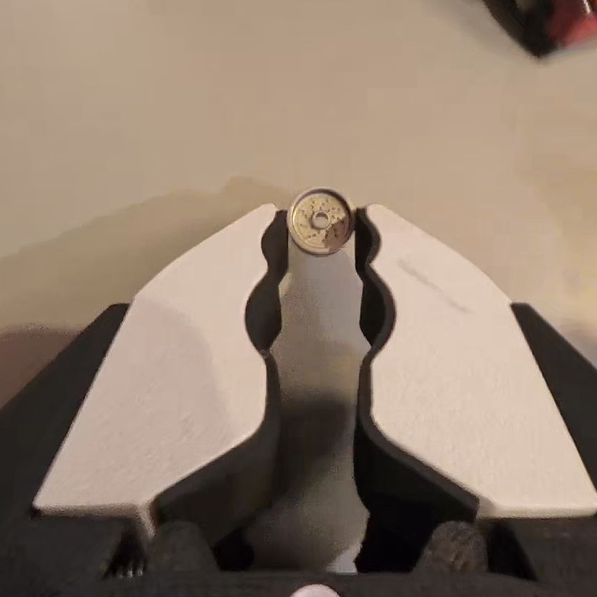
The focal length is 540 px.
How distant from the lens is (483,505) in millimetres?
65

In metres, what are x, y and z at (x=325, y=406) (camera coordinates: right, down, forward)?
(0.008, 0.029, 0.157)

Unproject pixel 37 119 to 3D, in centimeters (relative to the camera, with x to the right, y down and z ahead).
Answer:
(-7.8, -5.5, 16.2)

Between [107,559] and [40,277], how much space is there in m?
0.109

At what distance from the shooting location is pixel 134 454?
0.073 metres

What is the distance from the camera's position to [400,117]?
0.596ft

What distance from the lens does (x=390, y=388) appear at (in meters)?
0.079

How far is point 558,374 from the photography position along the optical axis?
80mm

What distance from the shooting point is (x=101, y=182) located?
161 millimetres

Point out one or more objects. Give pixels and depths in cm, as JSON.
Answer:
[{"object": "small grey disc", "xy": [321, 225], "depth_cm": 13.6}]

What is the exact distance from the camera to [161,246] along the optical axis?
0.160m

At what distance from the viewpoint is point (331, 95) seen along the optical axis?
179 millimetres
